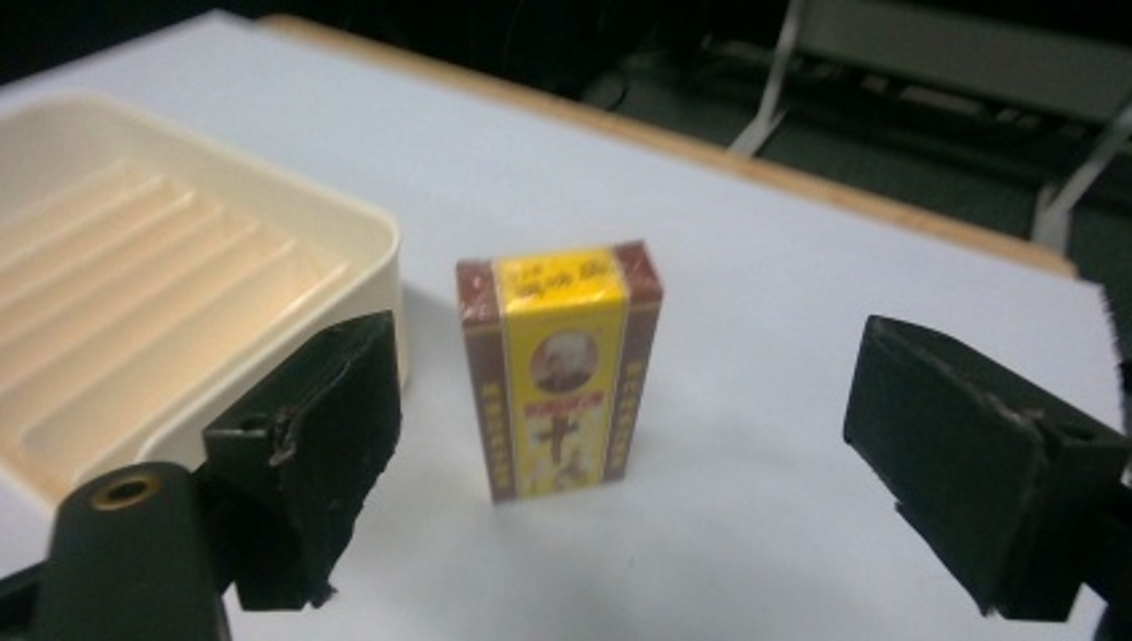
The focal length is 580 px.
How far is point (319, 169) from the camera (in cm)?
41.7
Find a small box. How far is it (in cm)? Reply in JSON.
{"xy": [559, 311], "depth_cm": 16.5}
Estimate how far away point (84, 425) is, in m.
0.21
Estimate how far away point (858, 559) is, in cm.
23.9
